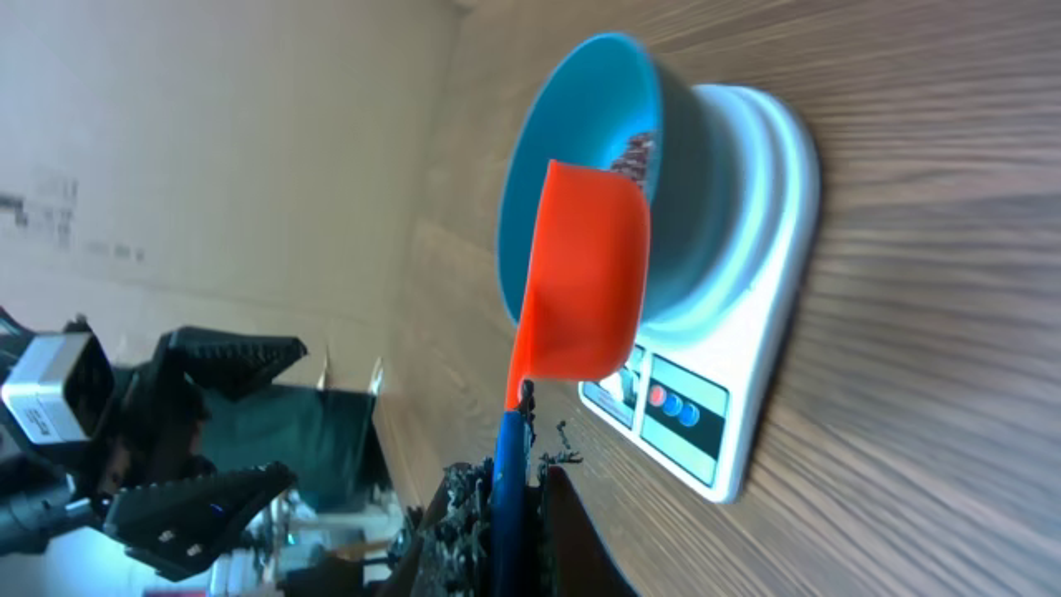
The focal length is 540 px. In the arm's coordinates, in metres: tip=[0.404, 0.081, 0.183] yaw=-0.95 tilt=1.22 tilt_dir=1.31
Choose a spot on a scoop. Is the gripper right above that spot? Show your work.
Scoop: at (579, 272)
Spot straight below the gripper: (1013, 504)
Offset right in the image ≈ -0.011 m
Offset up in the image ≈ 0.051 m
Image right, in the arm's axes = (cos(yaw), sin(yaw)) = (cos(-0.95), sin(-0.95)) = (0.582, -0.813)
Image up, in the arm's axes = (-sin(yaw), cos(yaw)) = (0.813, 0.582)
Move = offset right · image right + offset up · image up = -0.011 · (0.582, -0.813) + 0.051 · (0.813, 0.582) = (0.035, 0.039) m
Goal = tip + move = (0.404, 0.081) + (0.035, 0.039) = (0.439, 0.120) m
Distance to move = √(0.035² + 0.039²) = 0.052 m
Lined up (within 0.02 m)? 0.052 ≥ 0.02, so no
